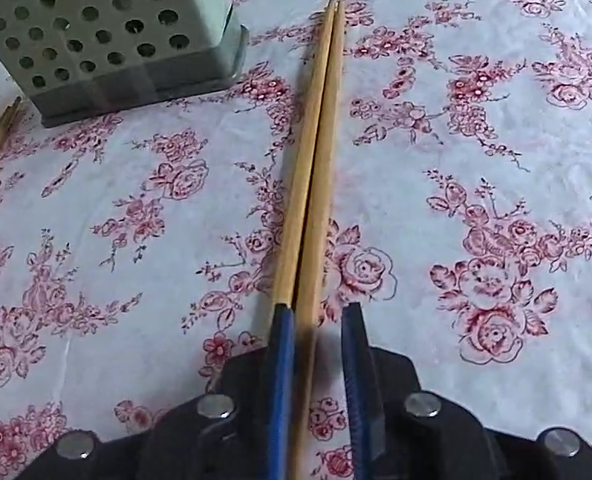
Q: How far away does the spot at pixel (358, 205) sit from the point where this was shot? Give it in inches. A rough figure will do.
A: Somewhere near 6 inches.
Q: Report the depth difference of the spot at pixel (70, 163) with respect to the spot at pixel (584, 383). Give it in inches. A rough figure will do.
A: I'd say 4 inches.
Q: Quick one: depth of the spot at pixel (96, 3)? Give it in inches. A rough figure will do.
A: Roughly 7 inches.
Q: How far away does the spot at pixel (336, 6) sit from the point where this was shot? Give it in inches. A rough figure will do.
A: Depth: 9 inches.
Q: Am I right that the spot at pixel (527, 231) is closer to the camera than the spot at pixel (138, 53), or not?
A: yes
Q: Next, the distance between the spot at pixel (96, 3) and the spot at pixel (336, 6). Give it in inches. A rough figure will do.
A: roughly 5 inches
